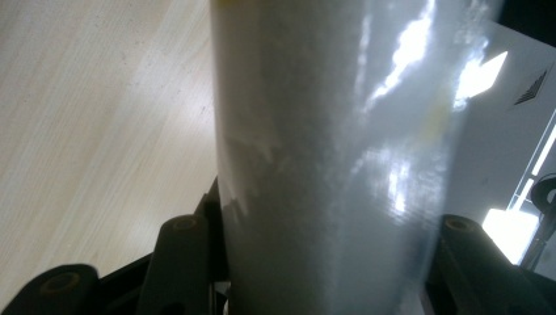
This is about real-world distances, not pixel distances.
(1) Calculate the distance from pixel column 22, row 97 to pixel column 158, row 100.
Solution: ~0.113 meters
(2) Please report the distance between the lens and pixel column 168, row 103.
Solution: ~0.270 meters
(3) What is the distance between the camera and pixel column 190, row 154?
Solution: ~0.376 meters
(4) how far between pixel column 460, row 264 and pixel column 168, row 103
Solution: ~0.264 meters
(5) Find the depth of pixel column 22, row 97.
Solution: ~0.144 meters
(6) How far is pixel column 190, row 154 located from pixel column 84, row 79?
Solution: ~0.208 meters
